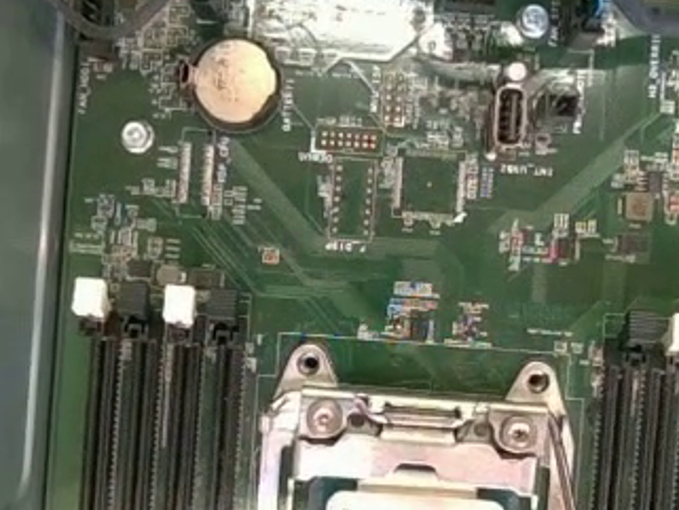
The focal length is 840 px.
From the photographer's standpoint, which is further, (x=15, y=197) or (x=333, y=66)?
(x=333, y=66)

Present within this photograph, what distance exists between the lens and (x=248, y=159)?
0.683 feet

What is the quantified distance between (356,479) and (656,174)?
0.340 feet

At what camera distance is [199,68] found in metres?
0.204

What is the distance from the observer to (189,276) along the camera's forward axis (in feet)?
0.677

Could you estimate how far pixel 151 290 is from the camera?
194 mm

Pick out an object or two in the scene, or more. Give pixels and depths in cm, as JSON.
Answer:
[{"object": "silvery cpu cover", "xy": [411, 420], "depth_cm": 19.7}]

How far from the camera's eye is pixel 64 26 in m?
0.205

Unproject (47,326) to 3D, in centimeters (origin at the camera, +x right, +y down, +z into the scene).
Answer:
(-7.0, 1.7, 20.3)

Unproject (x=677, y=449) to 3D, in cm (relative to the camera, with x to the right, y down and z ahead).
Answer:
(8.2, 4.7, 19.8)

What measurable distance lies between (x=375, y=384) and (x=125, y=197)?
3.00 inches

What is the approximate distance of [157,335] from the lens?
0.201m

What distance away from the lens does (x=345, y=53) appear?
8.23 inches

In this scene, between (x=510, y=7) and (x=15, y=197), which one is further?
(x=510, y=7)

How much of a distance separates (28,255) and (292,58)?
78 millimetres

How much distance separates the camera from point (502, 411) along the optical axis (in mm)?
197

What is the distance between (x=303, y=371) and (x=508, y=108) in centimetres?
7.9
